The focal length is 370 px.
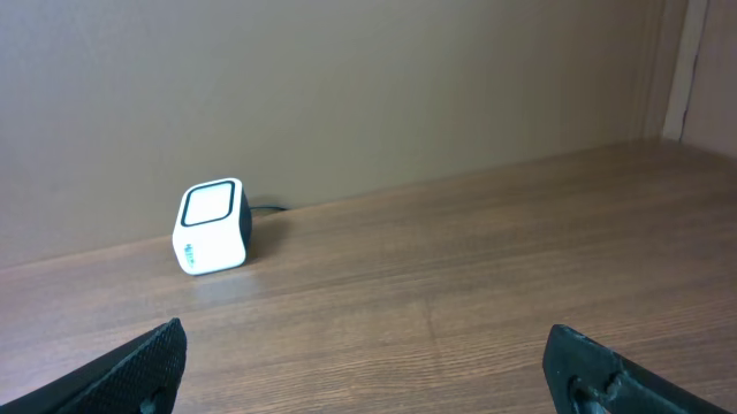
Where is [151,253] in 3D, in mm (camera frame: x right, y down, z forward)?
(-334, 75, 581)

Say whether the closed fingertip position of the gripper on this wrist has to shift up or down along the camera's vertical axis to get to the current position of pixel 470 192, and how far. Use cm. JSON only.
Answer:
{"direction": "up", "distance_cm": 5.5}

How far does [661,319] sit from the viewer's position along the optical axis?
307 millimetres

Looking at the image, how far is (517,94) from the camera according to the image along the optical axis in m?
0.590

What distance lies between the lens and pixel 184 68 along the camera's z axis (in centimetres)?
53.1

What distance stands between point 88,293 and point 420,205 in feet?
1.592

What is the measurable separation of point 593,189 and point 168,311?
57.8 centimetres

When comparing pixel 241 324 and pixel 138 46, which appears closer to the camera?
pixel 241 324

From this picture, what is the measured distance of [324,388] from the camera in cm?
30.4

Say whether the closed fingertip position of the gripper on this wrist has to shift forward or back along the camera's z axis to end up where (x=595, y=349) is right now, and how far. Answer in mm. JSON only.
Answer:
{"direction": "back", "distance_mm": 19}

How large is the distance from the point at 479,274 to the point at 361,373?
167 millimetres

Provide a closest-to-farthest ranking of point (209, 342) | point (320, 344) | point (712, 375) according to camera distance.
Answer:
point (712, 375) < point (320, 344) < point (209, 342)

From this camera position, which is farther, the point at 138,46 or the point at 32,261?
the point at 32,261

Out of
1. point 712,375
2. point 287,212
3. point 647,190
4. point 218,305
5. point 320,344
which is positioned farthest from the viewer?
point 287,212

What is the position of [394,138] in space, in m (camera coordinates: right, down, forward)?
(0.047, -0.108, 0.602)

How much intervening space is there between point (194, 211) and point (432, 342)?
1.201 feet

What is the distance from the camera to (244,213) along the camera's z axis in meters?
0.529

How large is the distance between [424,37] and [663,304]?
435 millimetres

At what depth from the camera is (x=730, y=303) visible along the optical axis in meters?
0.310

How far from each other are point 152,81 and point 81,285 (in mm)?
312

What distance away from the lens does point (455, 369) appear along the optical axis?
29.8 cm

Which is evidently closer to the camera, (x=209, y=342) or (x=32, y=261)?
(x=209, y=342)

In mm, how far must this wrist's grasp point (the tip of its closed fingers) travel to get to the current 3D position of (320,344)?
274

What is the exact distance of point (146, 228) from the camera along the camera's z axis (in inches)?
24.77

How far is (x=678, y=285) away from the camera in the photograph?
336 mm

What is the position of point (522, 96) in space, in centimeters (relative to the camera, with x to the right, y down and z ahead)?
(25.0, -17.5, 59.2)

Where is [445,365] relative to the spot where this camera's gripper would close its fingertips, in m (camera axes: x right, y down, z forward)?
(0.066, 0.096, 0.209)
